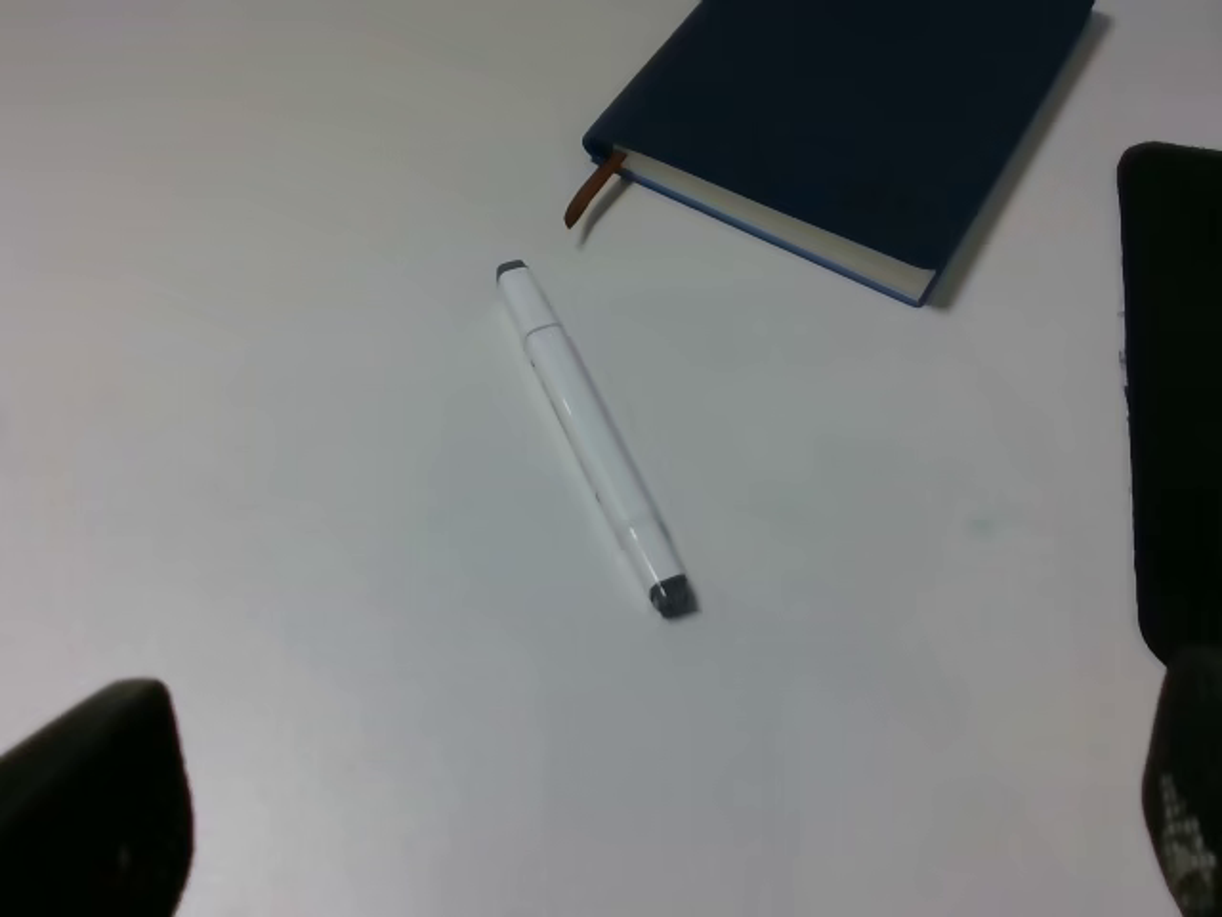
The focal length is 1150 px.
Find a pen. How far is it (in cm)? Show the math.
Position in the image: (589, 436)
Edge pixels: (574, 450), (615, 430)
Apparent size = √((615 − 574)² + (450 − 430)²) = 46 px
Real size ≈ 1.7 cm
Distance = focal length × real size ÷ apparent size = 1150 × 1.7 ÷ 46 = 42.5 cm
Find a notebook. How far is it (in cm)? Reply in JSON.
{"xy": [850, 115], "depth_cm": 48.4}
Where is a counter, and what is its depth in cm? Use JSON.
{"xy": [289, 480], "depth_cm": 40.7}
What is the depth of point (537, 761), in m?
0.352
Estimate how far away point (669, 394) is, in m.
0.428
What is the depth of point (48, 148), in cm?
49.3
